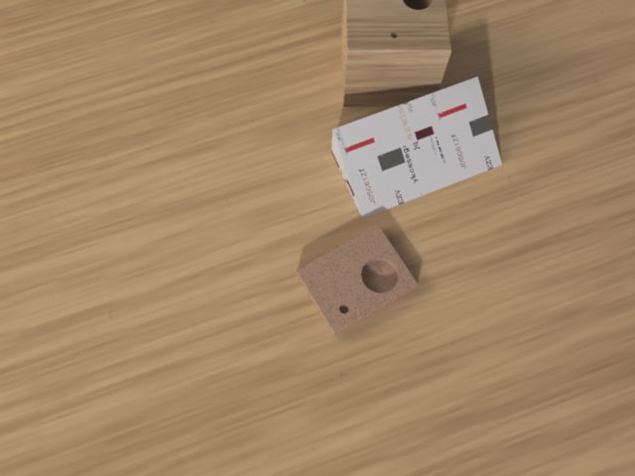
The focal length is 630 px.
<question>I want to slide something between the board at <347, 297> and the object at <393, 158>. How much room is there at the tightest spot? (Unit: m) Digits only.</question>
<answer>0.010</answer>
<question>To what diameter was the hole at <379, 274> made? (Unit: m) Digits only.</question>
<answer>0.023</answer>
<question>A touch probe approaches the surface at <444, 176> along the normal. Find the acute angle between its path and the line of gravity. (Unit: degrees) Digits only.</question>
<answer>31</answer>
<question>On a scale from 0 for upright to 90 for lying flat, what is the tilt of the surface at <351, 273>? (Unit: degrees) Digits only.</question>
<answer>90</answer>
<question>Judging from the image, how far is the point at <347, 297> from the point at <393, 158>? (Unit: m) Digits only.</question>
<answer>0.095</answer>
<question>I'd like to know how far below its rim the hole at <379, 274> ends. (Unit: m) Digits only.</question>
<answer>0.006</answer>
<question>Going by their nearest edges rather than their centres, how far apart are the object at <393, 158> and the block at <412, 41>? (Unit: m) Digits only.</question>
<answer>0.006</answer>
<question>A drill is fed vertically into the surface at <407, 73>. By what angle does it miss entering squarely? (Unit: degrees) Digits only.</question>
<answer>90</answer>
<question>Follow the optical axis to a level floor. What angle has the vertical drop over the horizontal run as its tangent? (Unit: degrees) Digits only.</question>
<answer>70</answer>
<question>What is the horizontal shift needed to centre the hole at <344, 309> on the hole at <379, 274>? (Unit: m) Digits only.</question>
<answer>0.031</answer>
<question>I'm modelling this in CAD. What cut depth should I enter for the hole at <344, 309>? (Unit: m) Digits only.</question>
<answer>0.004</answer>
